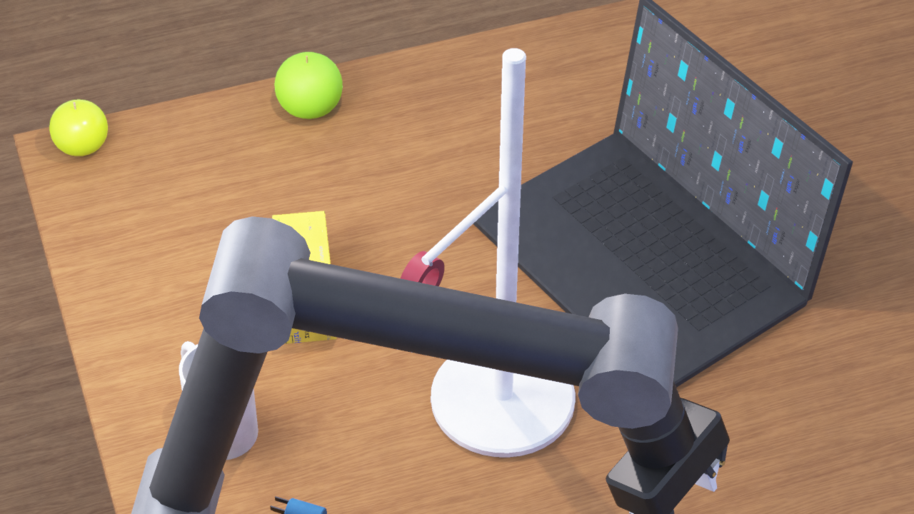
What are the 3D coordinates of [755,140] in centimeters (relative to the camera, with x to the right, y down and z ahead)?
(33.9, -13.2, 240.6)

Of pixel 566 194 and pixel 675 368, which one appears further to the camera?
pixel 566 194

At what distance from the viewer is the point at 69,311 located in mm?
2439

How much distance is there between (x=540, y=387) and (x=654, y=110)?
398 mm

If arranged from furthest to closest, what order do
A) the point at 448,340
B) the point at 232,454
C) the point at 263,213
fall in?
the point at 263,213 → the point at 232,454 → the point at 448,340

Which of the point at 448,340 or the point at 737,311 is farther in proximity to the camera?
the point at 737,311

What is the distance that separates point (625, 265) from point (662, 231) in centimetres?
7.1

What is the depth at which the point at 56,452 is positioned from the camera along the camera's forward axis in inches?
132.38

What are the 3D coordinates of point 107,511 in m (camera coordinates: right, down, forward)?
(-0.541, 0.394, 3.287)

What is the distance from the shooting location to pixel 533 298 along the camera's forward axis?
2456 millimetres

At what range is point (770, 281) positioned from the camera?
2.459m

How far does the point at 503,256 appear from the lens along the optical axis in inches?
85.14

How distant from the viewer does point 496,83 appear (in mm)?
2698

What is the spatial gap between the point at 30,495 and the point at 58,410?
0.555 feet

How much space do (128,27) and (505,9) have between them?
72.0 cm

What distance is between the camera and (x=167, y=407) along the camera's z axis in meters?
2.346

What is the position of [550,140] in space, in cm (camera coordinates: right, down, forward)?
(11.6, -14.5, 263.0)

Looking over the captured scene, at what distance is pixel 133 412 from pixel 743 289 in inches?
27.93

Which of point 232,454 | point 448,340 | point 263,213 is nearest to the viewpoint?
point 448,340

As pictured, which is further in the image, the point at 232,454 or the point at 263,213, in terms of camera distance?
the point at 263,213

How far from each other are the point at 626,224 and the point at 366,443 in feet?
1.428

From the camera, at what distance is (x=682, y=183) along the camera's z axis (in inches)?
100.32

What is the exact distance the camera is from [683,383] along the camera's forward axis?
7.783 feet
